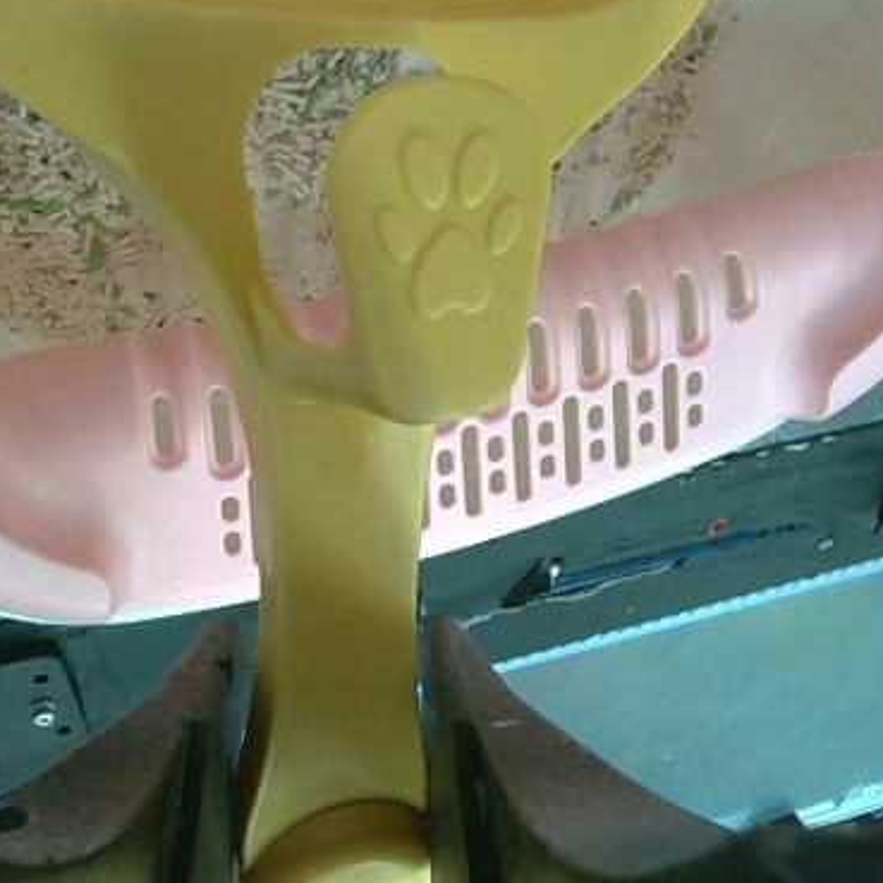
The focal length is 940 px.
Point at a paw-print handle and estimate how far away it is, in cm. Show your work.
Position in the image: (439, 161)
Opposite edges: (439, 75), (439, 422)
Size in pixels = 422 - 75 = 347 px
True size: about 3.1 cm
Depth = focal length * true size / size in pixels = 940 * 3.1 / 347 = 8.4 cm
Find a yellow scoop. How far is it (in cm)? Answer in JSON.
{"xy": [147, 46], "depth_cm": 8.2}
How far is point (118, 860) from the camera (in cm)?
6.2
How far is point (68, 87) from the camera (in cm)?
8.2
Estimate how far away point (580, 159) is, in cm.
28.0
